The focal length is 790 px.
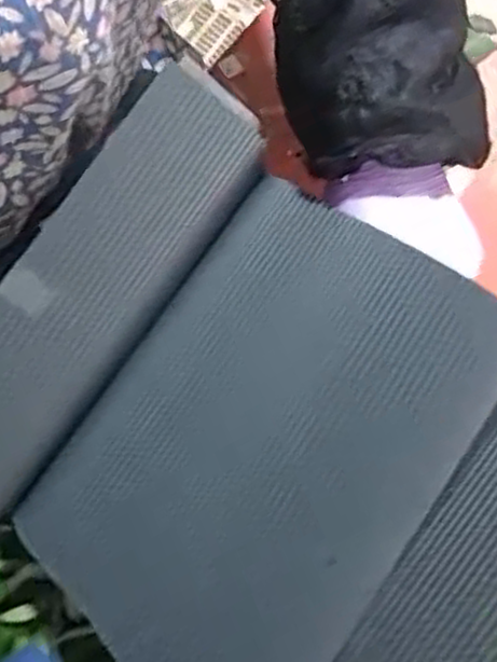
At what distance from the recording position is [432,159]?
34.8 cm

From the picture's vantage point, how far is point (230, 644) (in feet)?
1.19

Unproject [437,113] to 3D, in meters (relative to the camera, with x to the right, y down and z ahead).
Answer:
(0.086, -0.100, 0.344)

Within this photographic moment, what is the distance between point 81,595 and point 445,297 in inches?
8.01

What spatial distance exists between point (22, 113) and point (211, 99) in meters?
0.09

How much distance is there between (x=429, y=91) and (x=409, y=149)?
0.03 metres

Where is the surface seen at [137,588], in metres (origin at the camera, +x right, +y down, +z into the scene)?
(-0.047, 0.107, 0.371)

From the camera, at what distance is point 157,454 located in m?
0.39

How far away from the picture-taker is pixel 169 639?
0.36 meters

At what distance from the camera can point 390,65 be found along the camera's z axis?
33.8cm

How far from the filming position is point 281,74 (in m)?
0.37

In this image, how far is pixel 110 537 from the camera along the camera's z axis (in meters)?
0.38

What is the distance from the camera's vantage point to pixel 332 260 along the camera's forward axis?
0.37 m

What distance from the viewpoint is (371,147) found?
347 millimetres

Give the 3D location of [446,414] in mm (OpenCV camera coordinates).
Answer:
(86, 33, 347)
